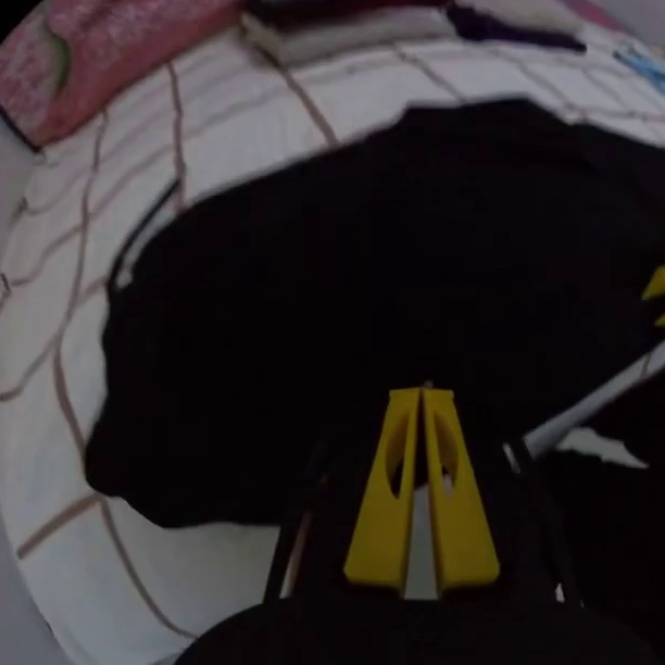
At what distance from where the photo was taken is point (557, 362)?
19.6cm

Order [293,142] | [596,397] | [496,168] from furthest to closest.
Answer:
[293,142], [496,168], [596,397]

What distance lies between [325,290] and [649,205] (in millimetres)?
405

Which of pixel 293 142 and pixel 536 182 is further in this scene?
pixel 293 142

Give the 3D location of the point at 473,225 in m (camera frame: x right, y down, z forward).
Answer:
(0.112, -0.095, 0.233)

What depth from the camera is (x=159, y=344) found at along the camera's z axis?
268 mm

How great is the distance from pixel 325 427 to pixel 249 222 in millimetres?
194

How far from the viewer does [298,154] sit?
0.334m

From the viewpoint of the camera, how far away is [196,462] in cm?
23.3

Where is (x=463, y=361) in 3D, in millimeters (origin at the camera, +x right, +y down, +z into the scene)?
(95, 19, 208)

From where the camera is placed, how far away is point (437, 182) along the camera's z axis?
9.82 inches

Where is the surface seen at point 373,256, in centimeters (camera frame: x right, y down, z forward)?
(3.0, -6.0, 24.1)

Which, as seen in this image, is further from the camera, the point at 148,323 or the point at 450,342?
the point at 148,323

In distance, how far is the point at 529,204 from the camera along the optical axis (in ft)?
0.763

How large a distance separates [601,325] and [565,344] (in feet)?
0.156

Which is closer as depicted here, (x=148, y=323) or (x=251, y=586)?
(x=251, y=586)

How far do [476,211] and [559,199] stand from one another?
0.097m

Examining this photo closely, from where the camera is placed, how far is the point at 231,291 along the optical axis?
26.1cm

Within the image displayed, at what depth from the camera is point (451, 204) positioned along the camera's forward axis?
241 mm

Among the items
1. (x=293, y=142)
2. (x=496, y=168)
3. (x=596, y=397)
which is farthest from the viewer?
(x=293, y=142)

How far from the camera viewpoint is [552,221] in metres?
0.226

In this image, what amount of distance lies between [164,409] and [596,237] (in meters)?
0.431

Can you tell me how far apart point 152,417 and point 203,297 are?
11.5cm
